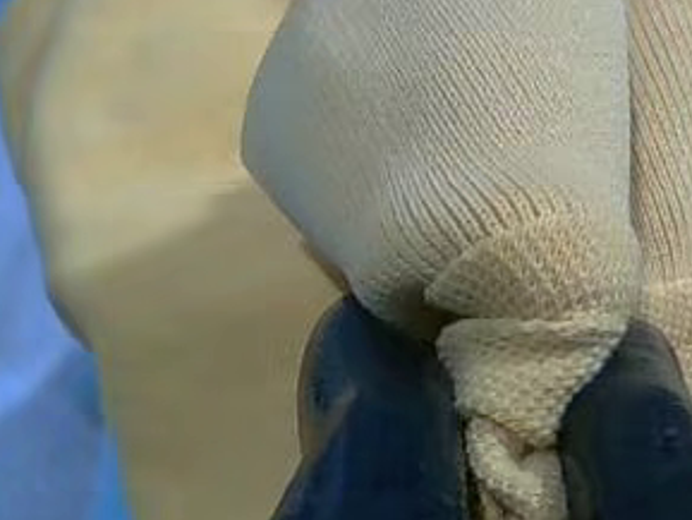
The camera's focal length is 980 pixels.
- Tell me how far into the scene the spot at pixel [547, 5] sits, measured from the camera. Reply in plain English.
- It's 8 centimetres away.
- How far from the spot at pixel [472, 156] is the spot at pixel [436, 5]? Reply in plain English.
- approx 2 centimetres
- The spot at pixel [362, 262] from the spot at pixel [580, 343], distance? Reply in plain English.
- It comes to 2 centimetres.
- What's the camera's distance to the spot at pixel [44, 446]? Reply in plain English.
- About 72 centimetres from the camera.
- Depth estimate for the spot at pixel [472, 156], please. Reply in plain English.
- Its depth is about 8 centimetres.
